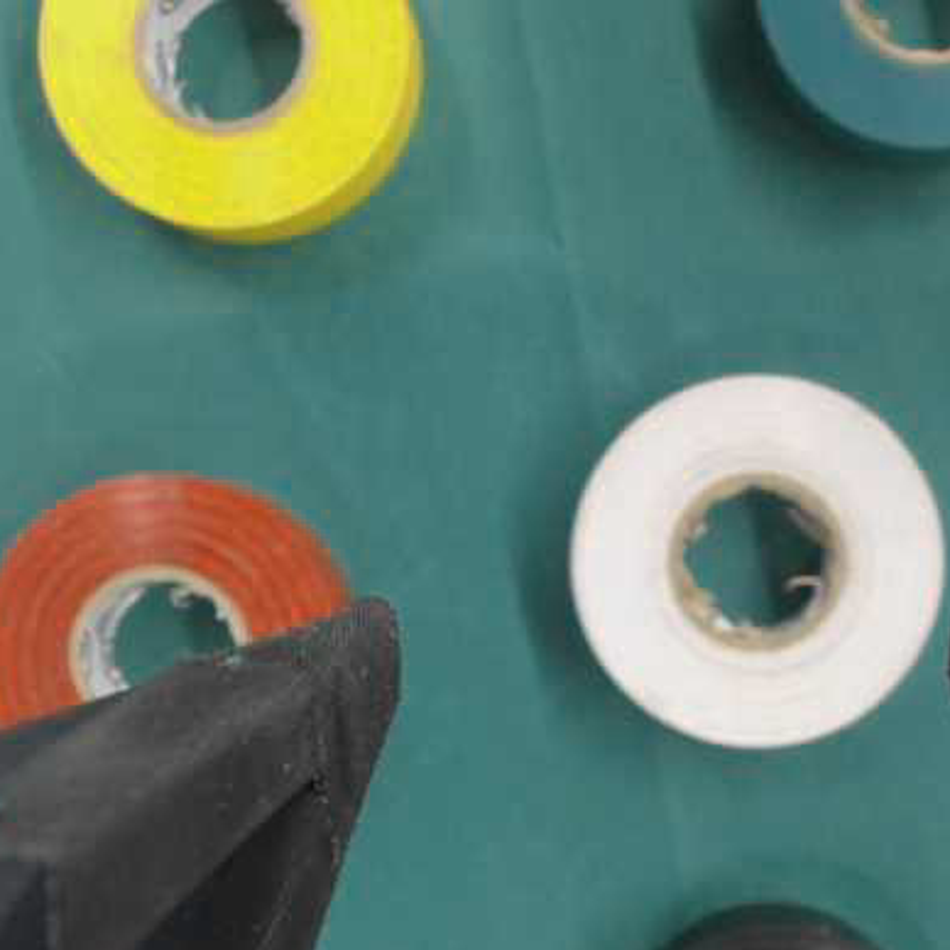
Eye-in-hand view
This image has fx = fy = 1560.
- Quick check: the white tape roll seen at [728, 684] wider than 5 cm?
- Yep
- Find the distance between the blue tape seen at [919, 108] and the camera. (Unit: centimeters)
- 32.2 cm
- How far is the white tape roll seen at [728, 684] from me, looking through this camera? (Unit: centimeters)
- 32.2 cm
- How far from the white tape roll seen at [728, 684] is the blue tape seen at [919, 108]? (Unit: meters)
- 0.125 m
